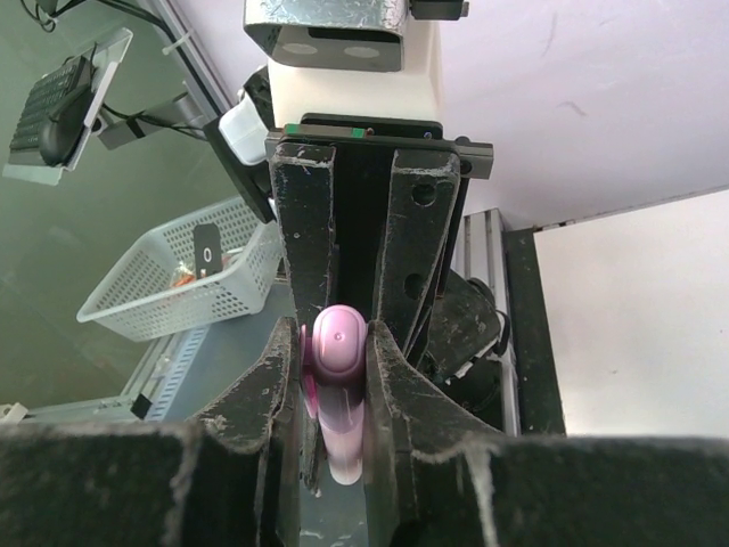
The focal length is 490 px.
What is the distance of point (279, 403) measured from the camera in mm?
85

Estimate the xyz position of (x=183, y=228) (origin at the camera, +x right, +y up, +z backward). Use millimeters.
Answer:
(-331, 82, -886)

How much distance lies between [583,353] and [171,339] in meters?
0.619

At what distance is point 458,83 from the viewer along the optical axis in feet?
1.999

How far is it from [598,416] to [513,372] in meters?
0.082

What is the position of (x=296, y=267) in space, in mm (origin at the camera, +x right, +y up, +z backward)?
(-23, 2, -165)

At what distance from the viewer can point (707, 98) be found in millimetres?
588

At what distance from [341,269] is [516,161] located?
572 mm

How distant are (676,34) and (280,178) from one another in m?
0.584

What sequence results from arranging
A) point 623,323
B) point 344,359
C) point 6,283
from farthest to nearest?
1. point 6,283
2. point 623,323
3. point 344,359

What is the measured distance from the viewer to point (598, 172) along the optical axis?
671 millimetres

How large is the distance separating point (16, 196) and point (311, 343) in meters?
1.139

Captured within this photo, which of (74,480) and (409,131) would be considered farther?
(409,131)

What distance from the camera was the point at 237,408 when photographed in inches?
3.23

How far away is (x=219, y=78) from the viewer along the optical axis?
2.061 feet

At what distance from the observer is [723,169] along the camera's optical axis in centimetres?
53.9

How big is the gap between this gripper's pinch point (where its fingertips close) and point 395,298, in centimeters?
2.8

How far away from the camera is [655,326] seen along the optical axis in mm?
442

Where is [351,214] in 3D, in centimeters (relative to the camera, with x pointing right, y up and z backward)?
(-0.4, 1.9, -15.8)

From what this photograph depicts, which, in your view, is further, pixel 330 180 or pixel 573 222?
pixel 573 222

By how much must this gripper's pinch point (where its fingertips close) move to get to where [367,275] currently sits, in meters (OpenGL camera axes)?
(0.009, 0.016, -0.018)

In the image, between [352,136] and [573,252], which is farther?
[573,252]

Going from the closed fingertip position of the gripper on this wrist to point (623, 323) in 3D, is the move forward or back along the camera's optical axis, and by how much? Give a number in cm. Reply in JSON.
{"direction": "forward", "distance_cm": 30.9}

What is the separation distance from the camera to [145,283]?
0.908 meters

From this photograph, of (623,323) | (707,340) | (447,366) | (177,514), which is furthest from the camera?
(623,323)

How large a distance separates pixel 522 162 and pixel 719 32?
9.48 inches

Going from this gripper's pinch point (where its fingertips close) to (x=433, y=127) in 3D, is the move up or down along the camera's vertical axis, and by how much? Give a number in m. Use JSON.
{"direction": "up", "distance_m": 0.064}
